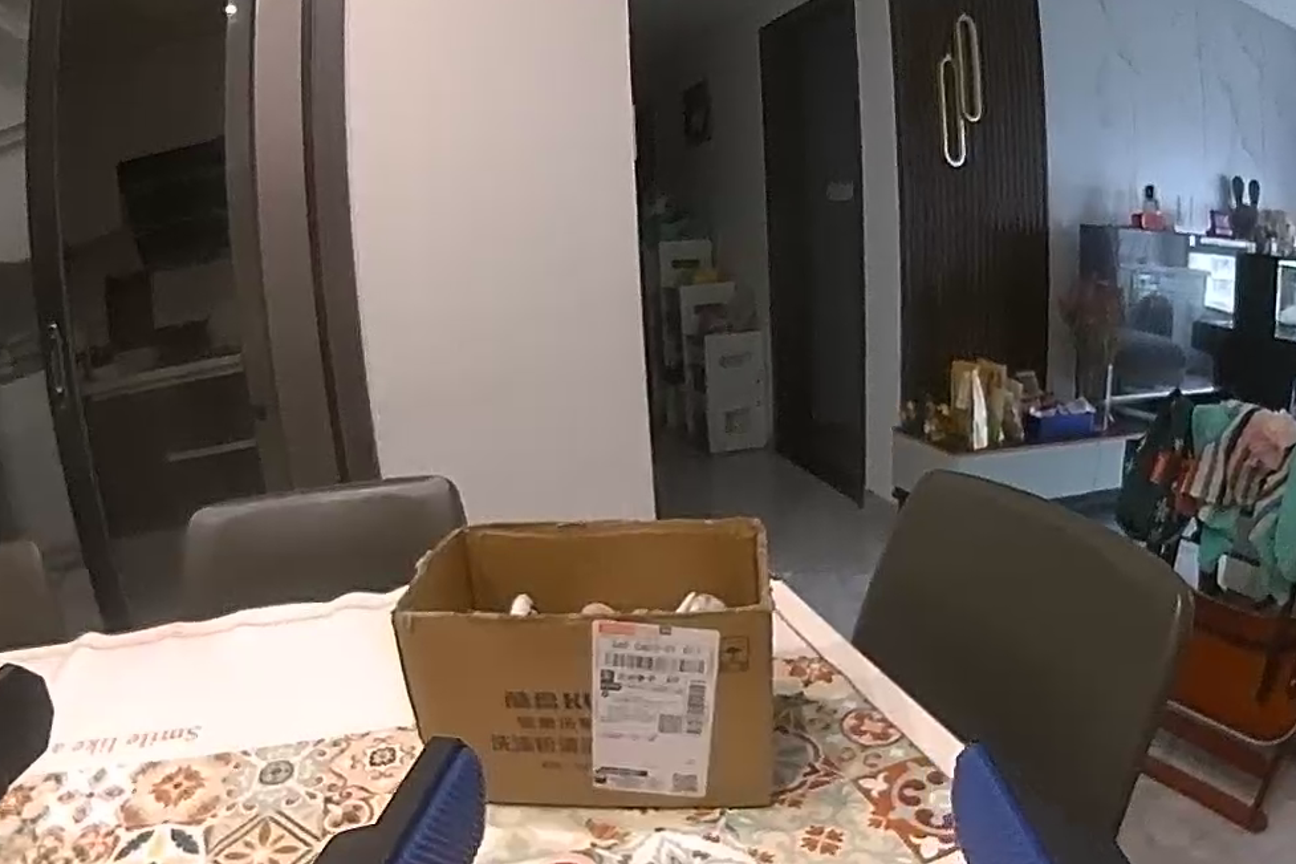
**Question:** Can I get the width of the white shipping label at pixel 655,677, in inches?
**Answer:** 2.8 in.

**Question:** Distance of the white shipping label at pixel 655,677 from the lens, in inches?
**Answer:** 18.6 in.

